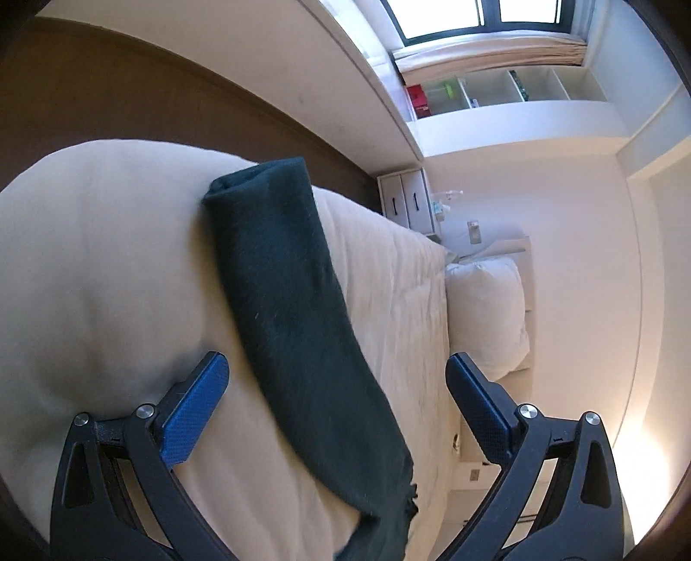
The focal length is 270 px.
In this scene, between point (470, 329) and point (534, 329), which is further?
point (534, 329)

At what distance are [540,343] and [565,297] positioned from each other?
46.5 centimetres

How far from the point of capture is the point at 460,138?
163.9 centimetres

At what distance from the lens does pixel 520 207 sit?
1816 mm

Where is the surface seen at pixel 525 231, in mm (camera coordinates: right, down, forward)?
(1565, -379, 1811)

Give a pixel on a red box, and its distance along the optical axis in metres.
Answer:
(417, 99), 1.808 metres

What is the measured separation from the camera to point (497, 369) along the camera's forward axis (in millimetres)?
1176

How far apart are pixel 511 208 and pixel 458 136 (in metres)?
0.761

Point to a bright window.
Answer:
[483,17]

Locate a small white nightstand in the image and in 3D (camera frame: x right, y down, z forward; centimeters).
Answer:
(406,202), at (48.4, -53.6, 182.2)

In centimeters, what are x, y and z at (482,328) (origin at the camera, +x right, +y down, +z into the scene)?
(70.9, 25.1, 116.8)

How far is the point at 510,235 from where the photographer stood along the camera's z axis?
6.146 feet

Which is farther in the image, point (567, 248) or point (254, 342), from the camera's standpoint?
point (567, 248)

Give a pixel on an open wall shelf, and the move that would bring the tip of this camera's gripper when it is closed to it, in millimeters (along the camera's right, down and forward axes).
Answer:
(488, 92), offset (1275, -1606, 1467)

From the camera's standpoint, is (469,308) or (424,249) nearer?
(424,249)

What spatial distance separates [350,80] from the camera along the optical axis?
902 mm

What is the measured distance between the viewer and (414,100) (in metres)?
1.817

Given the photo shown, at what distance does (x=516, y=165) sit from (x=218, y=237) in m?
2.485

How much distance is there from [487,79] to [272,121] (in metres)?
1.955

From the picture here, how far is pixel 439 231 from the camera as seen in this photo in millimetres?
1975

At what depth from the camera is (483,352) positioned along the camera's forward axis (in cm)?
117.4
